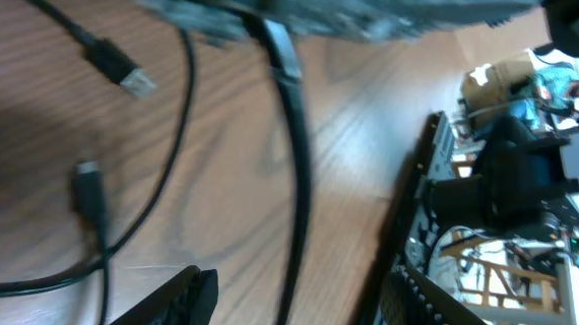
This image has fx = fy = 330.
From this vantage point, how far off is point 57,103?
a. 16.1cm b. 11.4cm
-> a
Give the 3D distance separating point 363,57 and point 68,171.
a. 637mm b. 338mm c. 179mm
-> b
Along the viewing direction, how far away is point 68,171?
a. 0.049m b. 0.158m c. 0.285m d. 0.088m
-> b
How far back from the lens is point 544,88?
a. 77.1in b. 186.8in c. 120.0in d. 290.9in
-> c
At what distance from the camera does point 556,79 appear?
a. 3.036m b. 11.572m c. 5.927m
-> a
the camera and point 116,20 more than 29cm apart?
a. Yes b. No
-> b
